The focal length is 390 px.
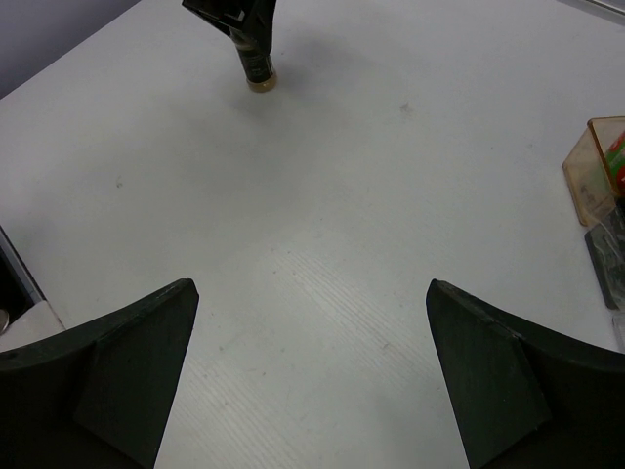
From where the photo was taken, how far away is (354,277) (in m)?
0.371

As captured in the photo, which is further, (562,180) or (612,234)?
(562,180)

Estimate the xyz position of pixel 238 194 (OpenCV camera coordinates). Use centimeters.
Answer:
(-7.9, -4.3, 43.1)

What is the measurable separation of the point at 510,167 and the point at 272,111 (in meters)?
0.279

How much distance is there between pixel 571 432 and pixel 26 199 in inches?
22.65

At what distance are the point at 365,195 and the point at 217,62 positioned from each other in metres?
0.298

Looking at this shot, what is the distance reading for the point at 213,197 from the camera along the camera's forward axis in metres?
0.434

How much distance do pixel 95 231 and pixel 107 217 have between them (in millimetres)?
21

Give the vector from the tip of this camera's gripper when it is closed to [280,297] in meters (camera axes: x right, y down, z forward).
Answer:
(-0.027, 0.042, 0.224)

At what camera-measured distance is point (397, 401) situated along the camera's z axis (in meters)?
0.320

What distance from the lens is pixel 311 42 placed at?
0.520 meters

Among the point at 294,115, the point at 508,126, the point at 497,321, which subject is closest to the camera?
the point at 497,321

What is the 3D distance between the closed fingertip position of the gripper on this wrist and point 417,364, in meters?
0.224

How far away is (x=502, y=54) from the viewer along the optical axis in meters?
0.465

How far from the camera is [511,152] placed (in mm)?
405

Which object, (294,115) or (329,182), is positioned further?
(294,115)

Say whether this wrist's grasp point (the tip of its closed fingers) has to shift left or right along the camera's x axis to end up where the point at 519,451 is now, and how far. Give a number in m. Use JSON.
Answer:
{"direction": "right", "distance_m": 0.045}

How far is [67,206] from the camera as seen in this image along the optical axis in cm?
46.0

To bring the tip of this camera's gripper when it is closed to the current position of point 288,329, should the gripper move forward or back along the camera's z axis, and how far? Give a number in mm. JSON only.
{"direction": "forward", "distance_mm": 210}

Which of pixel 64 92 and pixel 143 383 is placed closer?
pixel 143 383

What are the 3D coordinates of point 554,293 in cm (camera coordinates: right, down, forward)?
(21.8, 5.4, 33.9)

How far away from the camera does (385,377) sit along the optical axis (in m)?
0.329

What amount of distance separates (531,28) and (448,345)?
1.686 ft

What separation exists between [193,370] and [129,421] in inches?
10.93

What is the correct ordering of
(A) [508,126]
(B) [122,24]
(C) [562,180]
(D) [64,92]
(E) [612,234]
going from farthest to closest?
(B) [122,24] > (D) [64,92] > (A) [508,126] > (C) [562,180] > (E) [612,234]

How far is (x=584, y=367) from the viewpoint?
6.3cm

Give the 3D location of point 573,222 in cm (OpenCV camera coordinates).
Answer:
(25.3, -1.0, 36.4)
